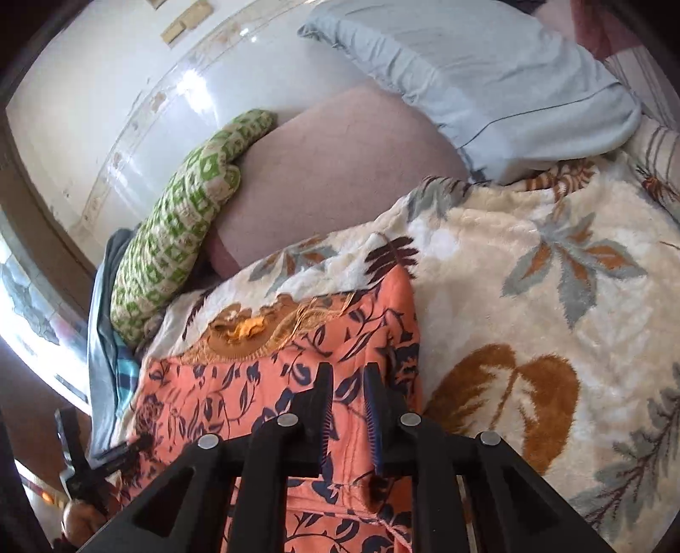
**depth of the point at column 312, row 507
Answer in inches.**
5.5

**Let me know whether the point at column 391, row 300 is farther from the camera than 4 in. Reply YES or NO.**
YES.

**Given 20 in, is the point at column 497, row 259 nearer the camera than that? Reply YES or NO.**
YES.

